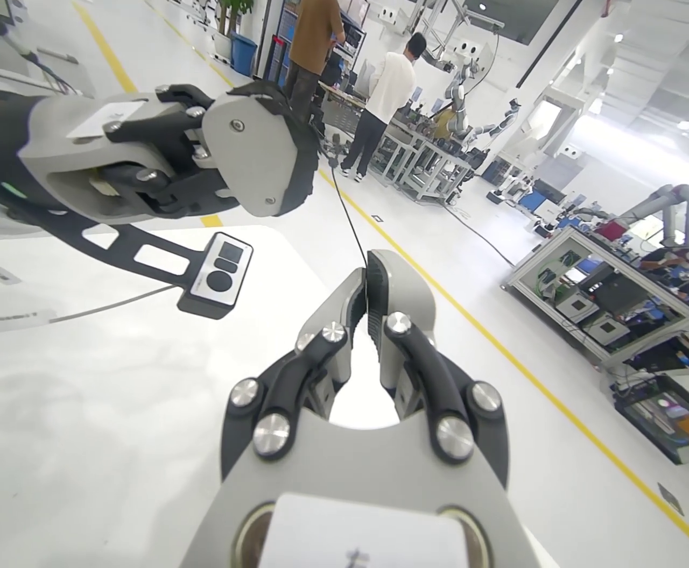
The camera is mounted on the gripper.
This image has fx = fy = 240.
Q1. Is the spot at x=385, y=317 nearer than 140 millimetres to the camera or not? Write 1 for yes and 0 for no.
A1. 1

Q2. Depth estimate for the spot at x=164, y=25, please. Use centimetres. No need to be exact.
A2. 396

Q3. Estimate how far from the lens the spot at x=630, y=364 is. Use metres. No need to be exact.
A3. 2.35

